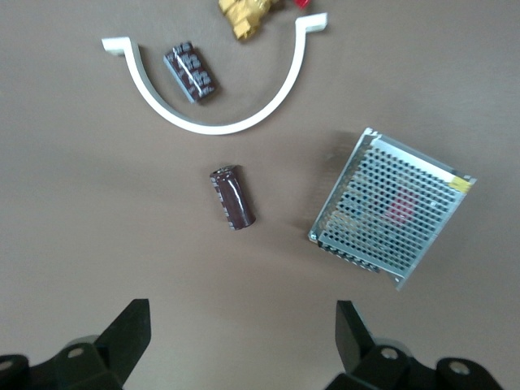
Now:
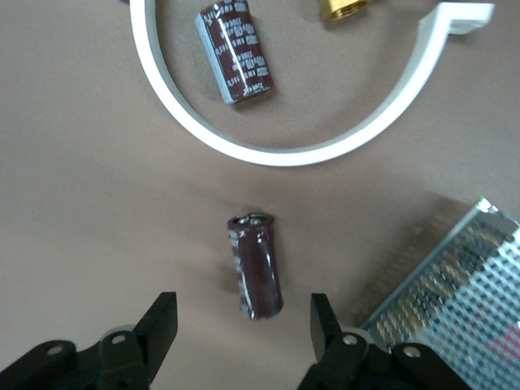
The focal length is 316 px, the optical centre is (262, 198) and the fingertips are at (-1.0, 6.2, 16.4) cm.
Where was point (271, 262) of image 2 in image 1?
[240, 192]
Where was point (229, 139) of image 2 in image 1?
[200, 123]
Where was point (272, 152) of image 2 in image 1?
[227, 125]
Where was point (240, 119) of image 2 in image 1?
[204, 110]
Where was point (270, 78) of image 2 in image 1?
[213, 82]
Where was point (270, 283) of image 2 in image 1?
[242, 205]
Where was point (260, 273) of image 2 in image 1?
[233, 199]
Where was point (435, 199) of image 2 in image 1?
[337, 134]
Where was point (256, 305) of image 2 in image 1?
[235, 221]
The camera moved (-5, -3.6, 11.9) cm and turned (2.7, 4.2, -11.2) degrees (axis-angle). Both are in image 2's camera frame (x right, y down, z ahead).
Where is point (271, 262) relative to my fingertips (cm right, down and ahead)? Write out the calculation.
In image 1: (240, 192)
Lens distortion: small
With the camera's turn undone = (240, 192) rotated by (-2.7, -4.2, 11.2) degrees = (217, 200)
Parallax in y = 200 - 262 = -62 px
Pixels from centre = 200 - 198 = 2 px
Depth = (focal length × move down - pixels from centre × move ahead) / parallax = (316 × (-3.6) - 2 × 11.9) / (-62) = (-1137.6 - 23.8) / (-62) = -1161.4 / (-62) = 18.7 cm
Right of the camera = (x - centre x) × depth / focal length = (271 - 262) × 18.7 / 316 = 0.5 cm
Down from the camera = (y - centre y) × depth / focal length = (262 - 198) × 18.7 / 316 = 3.8 cm
Offset = (right, down, depth) - fingertips = (0.5, 3.8, 18.7) - (-1.0, 6.2, 16.4) = (1.5, -2.4, 2.3) cm
Would closing now pinch that exact spot? no
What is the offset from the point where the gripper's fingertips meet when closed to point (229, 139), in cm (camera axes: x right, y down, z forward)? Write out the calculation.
In image 1: (200, 123)
Lens distortion: small
With the camera's turn undone = (200, 123) rotated by (-2.7, -4.2, 11.2) degrees = (191, 125)
Parallax in x = 191 - 229 = -38 px
Pixels from centre = 191 - 262 = -71 px
Depth = (focal length × move right - pixels from centre × move ahead) / parallax = (316 × (-5) - (-71) × 11.9) / (-38) = (-1580 - (-844.9)) / (-38) = -735.1 / (-38) = 19.3 cm
Right of the camera = (x - centre x) × depth / focal length = (229 - 262) × 19.3 / 316 = -2.0 cm
Down from the camera = (y - centre y) × depth / focal length = (139 - 198) × 19.3 / 316 = -3.6 cm
Offset = (right, down, depth) - fingertips = (-2.0, -3.6, 19.3) - (-1.0, 6.2, 16.4) = (-1.0, -9.8, 2.9) cm
Would closing now pinch that exact spot? no
